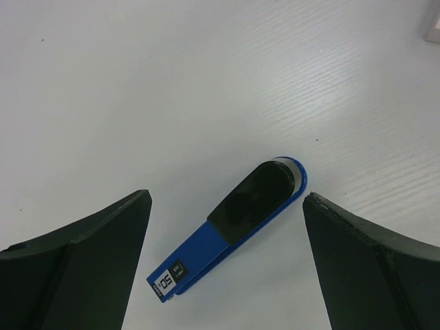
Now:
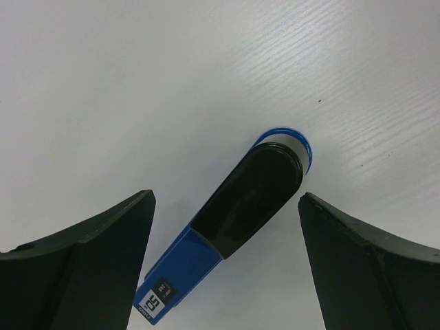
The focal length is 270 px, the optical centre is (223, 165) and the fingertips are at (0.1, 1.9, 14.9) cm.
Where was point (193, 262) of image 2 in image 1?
[205, 248]
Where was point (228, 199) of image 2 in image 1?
[238, 199]
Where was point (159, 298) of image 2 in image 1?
[172, 277]
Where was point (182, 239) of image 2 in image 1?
[198, 229]
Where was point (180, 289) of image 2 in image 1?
[191, 270]
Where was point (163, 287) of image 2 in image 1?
[178, 267]
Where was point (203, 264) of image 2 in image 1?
[212, 250]
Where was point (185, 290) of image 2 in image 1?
[195, 271]
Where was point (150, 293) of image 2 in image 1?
[165, 273]
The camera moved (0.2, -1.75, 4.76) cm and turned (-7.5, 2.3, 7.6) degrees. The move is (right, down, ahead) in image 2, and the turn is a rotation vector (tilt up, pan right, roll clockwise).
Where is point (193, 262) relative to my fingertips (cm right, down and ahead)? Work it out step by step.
In image 1: (205, 248)
Lens distortion: small
Without the rotation = (205, 248) rotated by (7.5, -2.3, -7.6) degrees = (203, 213)
Disparity in y = 213 - 262 = -49 px
Pixels from centre = 213 - 165 = 48 px
Depth = (focal length * move down - pixels from centre * move ahead) / disparity = (270 * (-1.75) - 48 * 4.76) / (-49) = (-472.5 - 228.48) / (-49) = -700.98 / (-49) = 14.3 cm
Right of the camera = (x - centre x) * depth / focal length = (193 - 223) * 14.3 / 270 = -1.6 cm
Down from the camera = (y - centre y) * depth / focal length = (262 - 165) * 14.3 / 270 = 5.1 cm
From the fingertips = (right, down, depth) - fingertips = (-1.6, 5.1, 14.3) - (0.1, 1.9, 14.9) = (-1.7, 3.2, -0.6) cm
Between the fingers? maybe
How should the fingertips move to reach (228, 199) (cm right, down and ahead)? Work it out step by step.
In image 1: (238, 199)
Lens distortion: small
Without the rotation = (238, 199) rotated by (7.5, -2.3, -7.6) degrees = (229, 162)
Disparity in y = 162 - 199 = -37 px
Pixels from centre = 162 - 165 = -3 px
Depth = (focal length * move down - pixels from centre * move ahead) / disparity = (270 * (-1.75) - (-3) * 4.76) / (-37) = (-472.5 - (-14.28)) / (-37) = -458.22 / (-37) = 12.4 cm
Right of the camera = (x - centre x) * depth / focal length = (228 - 223) * 12.4 / 270 = 0.2 cm
Down from the camera = (y - centre y) * depth / focal length = (199 - 165) * 12.4 / 270 = 1.6 cm
From the fingertips = (right, down, depth) - fingertips = (0.2, 1.6, 12.4) - (0.1, 1.9, 14.9) = (0.1, -0.3, -2.5) cm
Between the fingers? no
